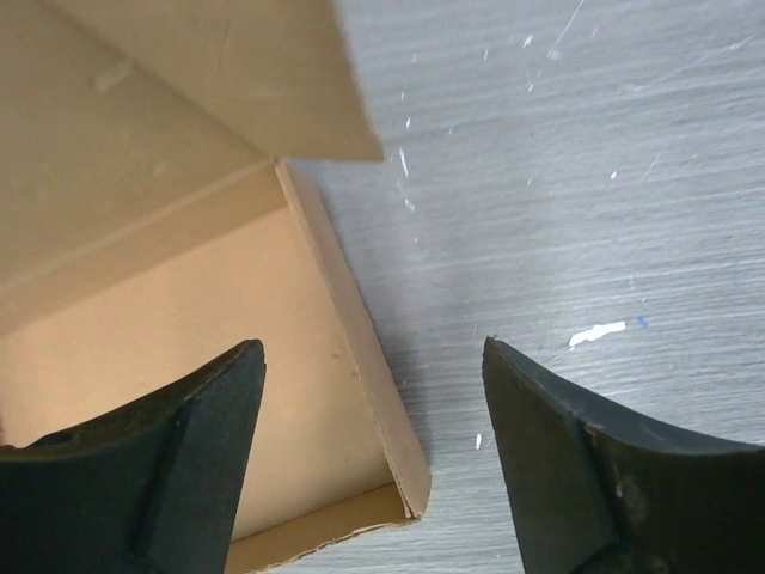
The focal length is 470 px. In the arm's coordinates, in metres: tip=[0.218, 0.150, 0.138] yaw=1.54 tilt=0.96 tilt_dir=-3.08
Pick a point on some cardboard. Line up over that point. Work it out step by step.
Cardboard: at (160, 244)
Going straight down, the gripper lands at: (400, 341)
Offset right in the image ~ -0.145 m
Offset up in the image ~ 0.059 m
Image right, in the arm's axes = (cos(yaw), sin(yaw)) = (cos(1.54), sin(1.54)) = (0.031, 1.000)
Image up, in the arm's axes = (-sin(yaw), cos(yaw)) = (-1.000, 0.031)
Move = offset right * image right + offset up * image up = -0.145 * (0.031, 1.000) + 0.059 * (-1.000, 0.031) = (-0.063, -0.143) m
New position = tip + move = (0.218, 0.150) + (-0.063, -0.143) = (0.155, 0.007) m
Distance to move = sqrt((-0.063)**2 + (-0.143)**2) = 0.156 m
Lined up already (within 0.02 m)? 0.156 >= 0.02, so no
